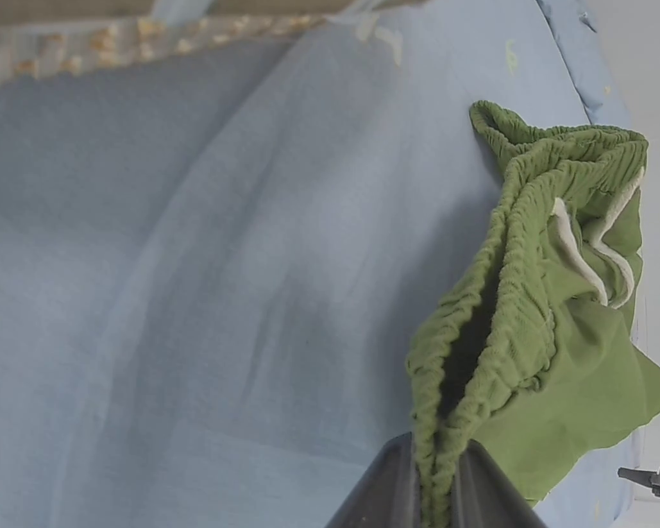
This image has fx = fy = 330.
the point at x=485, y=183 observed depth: 8 inches
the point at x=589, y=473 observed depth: 13 inches
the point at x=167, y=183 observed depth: 4 inches
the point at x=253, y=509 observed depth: 4 inches
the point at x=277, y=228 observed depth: 5 inches
